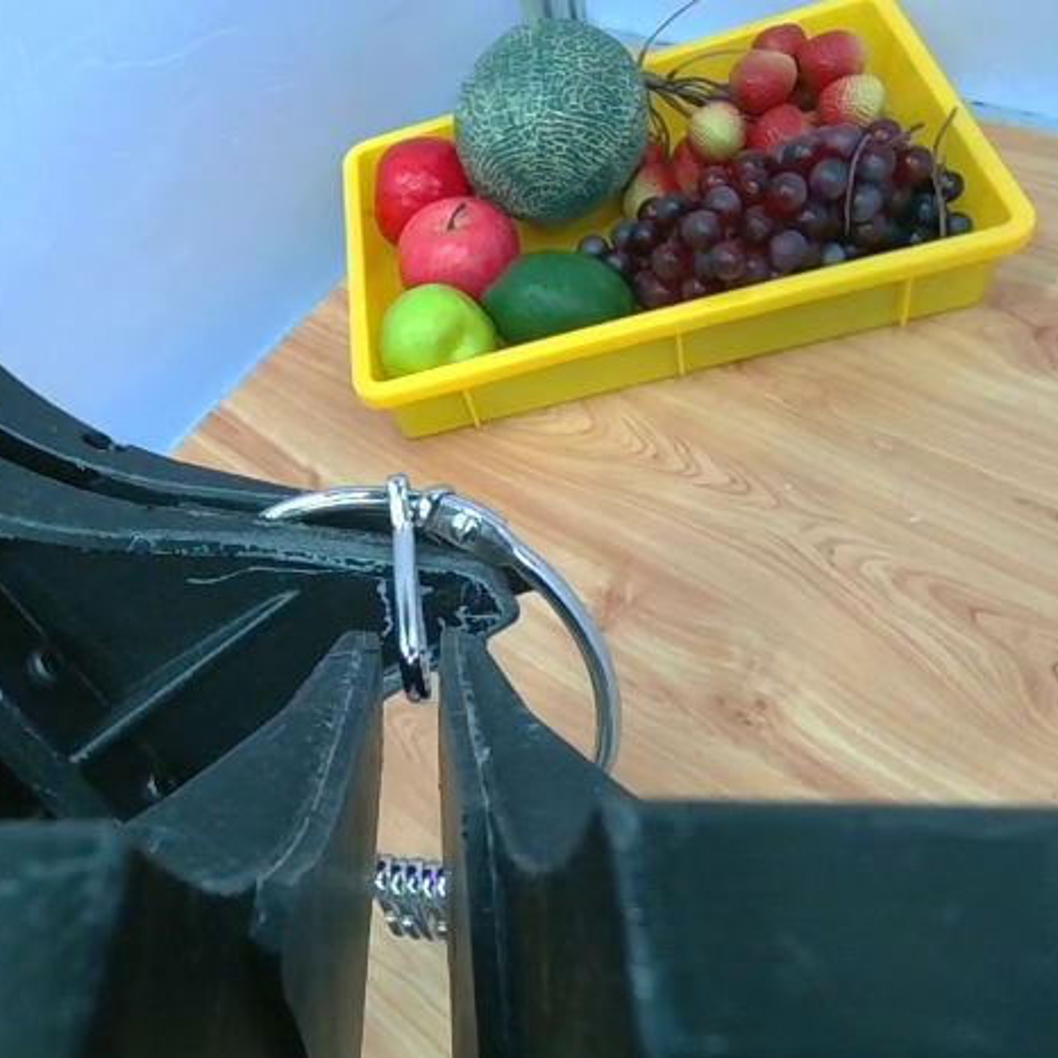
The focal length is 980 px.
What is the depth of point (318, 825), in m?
0.079
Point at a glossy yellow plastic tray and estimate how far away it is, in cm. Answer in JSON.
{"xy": [729, 341], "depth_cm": 55.6}
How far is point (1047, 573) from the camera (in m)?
0.460
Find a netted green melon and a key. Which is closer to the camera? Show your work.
Netted green melon: pixel (552, 119), depth ≈ 56.5 cm
Key: pixel (405, 595), depth ≈ 15.8 cm
Depths: 15.8 < 56.5
Answer: key
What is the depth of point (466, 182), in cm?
64.8
